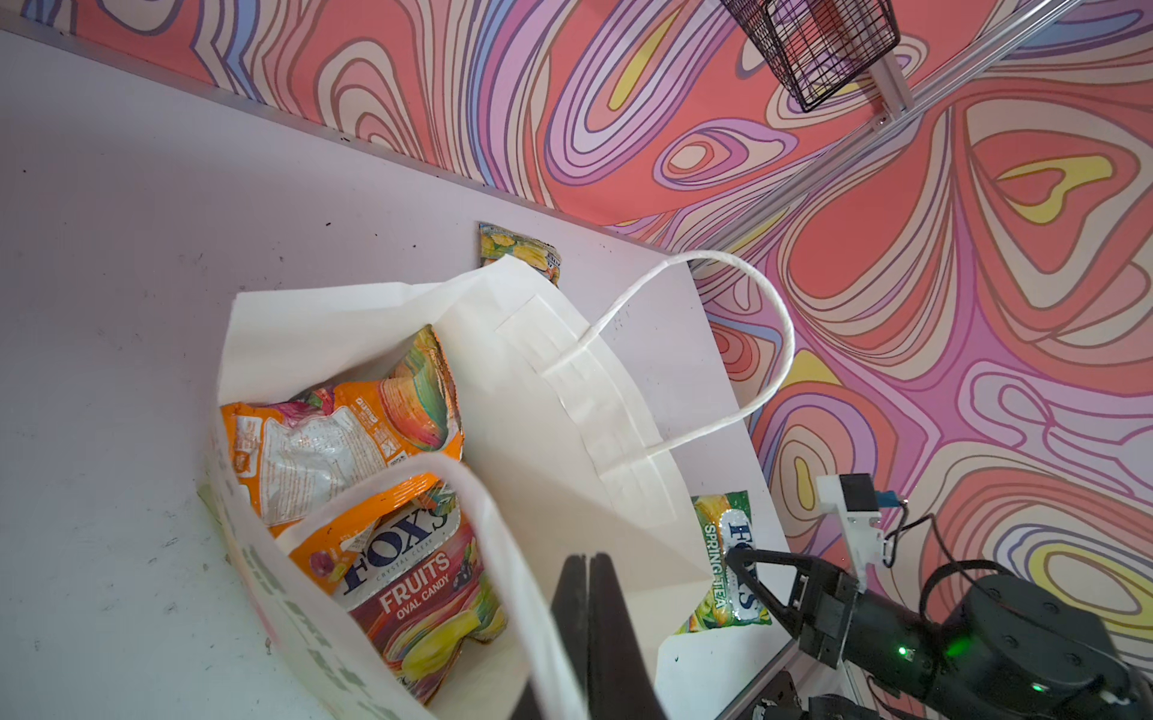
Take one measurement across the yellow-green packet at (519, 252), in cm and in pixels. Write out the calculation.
Actual size ≈ 11.2 cm
Endpoints: (481, 242), (559, 264)
Apparent size = √((559 - 481)² + (264 - 242)²) = 81 px
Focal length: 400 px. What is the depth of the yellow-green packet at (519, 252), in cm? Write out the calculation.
Depth = focal length × actual size / apparent size = 400 × 11.2 / 81 = 55.3 cm
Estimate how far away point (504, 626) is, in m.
0.288
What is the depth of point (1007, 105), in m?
0.618
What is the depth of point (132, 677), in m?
0.245
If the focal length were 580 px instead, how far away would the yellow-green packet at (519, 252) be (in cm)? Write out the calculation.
Depth = focal length × actual size / apparent size = 580 × 11.2 / 81 = 80.2 cm
